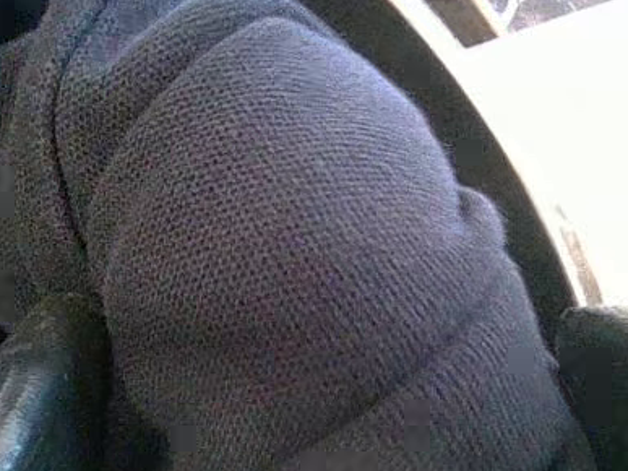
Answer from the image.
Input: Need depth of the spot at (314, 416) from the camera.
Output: The spot at (314, 416) is at a depth of 2.9 inches.
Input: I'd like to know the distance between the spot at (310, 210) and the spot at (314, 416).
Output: The spot at (310, 210) and the spot at (314, 416) sit about 0.9 inches from each other.
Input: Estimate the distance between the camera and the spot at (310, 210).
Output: Along the camera's viewing axis, the spot at (310, 210) is 2.9 inches out.
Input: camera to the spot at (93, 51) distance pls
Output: From the viewpoint of this photo, the spot at (93, 51) is 3.5 inches away.
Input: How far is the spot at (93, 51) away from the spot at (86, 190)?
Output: Going straight from the spot at (93, 51) to the spot at (86, 190) covers 0.7 inches.
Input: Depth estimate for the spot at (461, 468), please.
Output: From where the picture was taken, the spot at (461, 468) is about 2.9 inches away.
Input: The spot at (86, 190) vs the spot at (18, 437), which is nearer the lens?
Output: Between the spot at (86, 190) and the spot at (18, 437), the one that comes first in depth is the spot at (18, 437).
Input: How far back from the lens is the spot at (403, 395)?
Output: In this image, the depth of the spot at (403, 395) is roughly 2.8 inches.
